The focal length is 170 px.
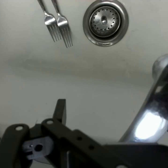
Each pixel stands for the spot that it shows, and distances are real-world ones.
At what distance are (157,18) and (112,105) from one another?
0.244 meters

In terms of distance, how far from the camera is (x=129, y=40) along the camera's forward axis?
0.458 meters

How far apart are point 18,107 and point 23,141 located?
0.297 m

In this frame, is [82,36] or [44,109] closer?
[44,109]

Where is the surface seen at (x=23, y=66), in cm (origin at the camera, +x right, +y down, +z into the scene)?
(-16.8, -5.0, 47.2)

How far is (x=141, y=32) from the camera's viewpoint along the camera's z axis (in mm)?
448

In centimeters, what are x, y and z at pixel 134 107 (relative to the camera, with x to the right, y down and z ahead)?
(13.1, 6.1, 44.9)

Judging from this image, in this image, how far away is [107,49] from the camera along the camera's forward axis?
1.532 feet

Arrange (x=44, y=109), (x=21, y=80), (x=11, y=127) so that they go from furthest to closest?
(x=21, y=80) → (x=44, y=109) → (x=11, y=127)

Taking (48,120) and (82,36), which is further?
(82,36)

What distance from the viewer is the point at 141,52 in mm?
466

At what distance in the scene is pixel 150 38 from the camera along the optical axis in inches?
17.74

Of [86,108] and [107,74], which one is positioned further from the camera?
[107,74]

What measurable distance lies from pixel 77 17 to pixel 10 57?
207 mm

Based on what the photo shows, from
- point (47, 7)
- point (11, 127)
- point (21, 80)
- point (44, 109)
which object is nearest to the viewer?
point (11, 127)

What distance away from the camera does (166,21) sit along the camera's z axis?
43.3 centimetres

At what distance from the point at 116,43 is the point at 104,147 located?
410 mm

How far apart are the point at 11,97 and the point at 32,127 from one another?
0.312m

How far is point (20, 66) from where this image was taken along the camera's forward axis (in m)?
0.470

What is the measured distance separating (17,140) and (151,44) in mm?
441

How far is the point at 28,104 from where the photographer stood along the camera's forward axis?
0.390m

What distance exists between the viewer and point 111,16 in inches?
17.62

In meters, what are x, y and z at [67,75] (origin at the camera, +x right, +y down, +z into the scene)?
(-0.046, -0.024, 0.480)
